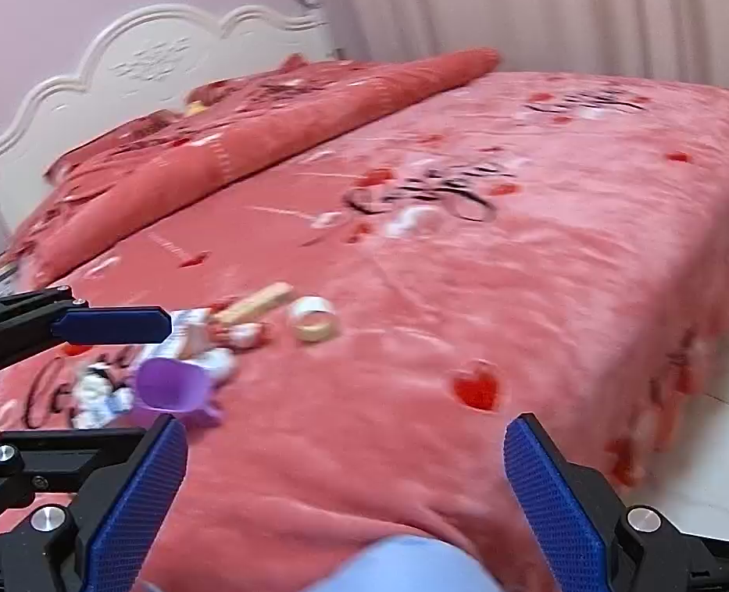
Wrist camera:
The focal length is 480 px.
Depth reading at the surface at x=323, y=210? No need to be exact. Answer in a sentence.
The distance between the lens and the surface at x=323, y=210 is 81 cm.
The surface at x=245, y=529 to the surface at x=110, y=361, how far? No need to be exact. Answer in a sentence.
Taking depth into account, the surface at x=245, y=529 and the surface at x=110, y=361 are 35 cm apart.
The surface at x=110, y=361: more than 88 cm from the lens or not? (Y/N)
N.
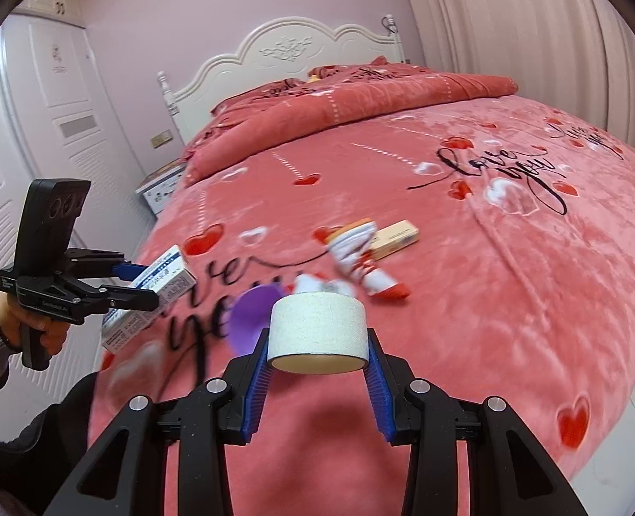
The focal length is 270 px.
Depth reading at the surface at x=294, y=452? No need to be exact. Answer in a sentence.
The distance between the lens and the surface at x=294, y=452 is 16 cm.
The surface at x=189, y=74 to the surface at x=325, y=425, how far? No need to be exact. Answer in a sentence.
Taking depth into account, the surface at x=189, y=74 and the surface at x=325, y=425 are 210 cm apart.
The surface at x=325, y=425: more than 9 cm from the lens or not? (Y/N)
Y.
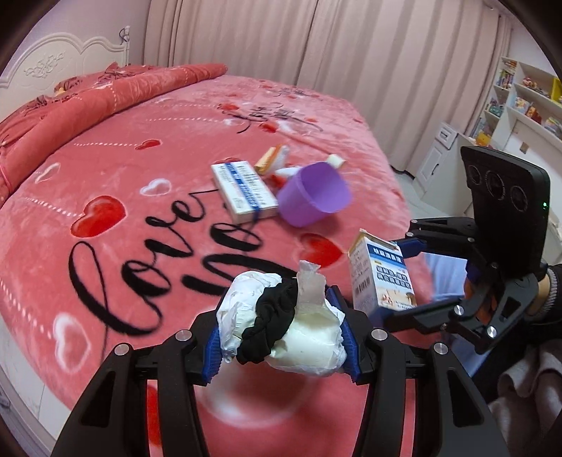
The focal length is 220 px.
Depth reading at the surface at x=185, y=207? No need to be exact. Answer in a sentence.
The distance between the lens and the surface at x=185, y=207 is 26 cm.
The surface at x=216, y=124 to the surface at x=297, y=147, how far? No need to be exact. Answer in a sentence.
Taking depth into account, the surface at x=216, y=124 and the surface at x=297, y=147 are 23 cm apart.
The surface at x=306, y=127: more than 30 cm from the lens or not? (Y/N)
Y.
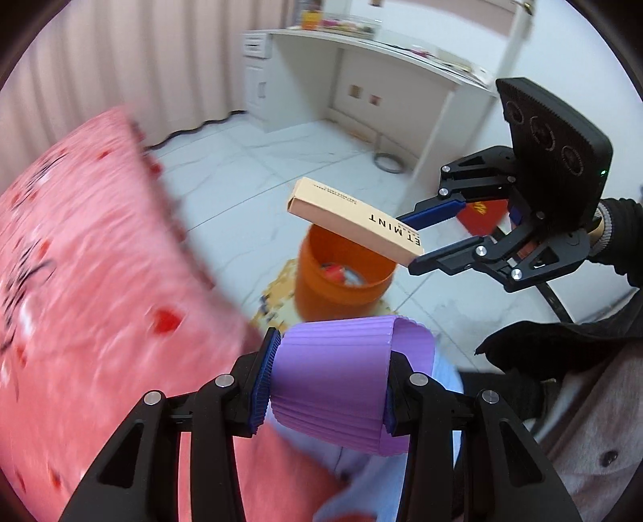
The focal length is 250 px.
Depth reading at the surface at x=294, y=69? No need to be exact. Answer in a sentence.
The distance between the lens and the surface at x=294, y=69 is 111 cm.
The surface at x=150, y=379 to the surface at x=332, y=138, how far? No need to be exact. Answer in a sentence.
Taking depth into account, the surface at x=150, y=379 and the surface at x=332, y=138 are 165 cm apart.
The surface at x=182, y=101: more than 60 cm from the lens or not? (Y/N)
Y.
